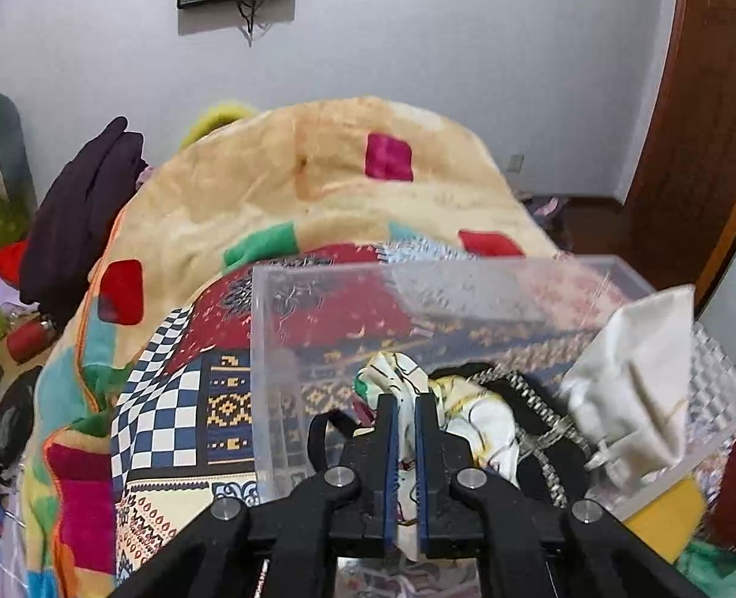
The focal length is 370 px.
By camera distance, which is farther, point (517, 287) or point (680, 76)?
point (680, 76)

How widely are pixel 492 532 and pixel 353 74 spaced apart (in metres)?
1.454

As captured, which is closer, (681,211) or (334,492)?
(334,492)

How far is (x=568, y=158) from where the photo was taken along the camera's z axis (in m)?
1.656

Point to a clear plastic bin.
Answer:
(291,309)

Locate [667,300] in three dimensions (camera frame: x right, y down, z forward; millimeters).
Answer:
(170, -1, 161)

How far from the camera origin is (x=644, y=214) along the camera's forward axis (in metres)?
1.671

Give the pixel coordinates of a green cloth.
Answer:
(711, 567)

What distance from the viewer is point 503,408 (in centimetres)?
12.9

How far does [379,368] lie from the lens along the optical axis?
0.136 meters

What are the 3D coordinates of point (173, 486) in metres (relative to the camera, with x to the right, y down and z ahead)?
(-0.107, 0.098, 0.160)

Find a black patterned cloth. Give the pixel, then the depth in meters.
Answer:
[537, 405], 0.179 meters

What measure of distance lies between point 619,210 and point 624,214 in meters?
0.055

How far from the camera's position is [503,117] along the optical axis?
1444 mm

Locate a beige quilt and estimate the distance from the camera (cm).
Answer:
(321, 189), 55.1 cm

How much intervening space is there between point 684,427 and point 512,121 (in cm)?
167.9

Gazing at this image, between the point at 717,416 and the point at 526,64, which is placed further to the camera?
the point at 526,64

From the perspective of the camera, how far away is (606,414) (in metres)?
0.155

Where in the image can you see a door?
[711,104]

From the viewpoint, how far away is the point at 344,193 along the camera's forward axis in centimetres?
53.5

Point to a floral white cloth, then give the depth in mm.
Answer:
[471, 417], 127 mm

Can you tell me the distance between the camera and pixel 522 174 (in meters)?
1.670

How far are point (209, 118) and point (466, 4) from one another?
1.067m
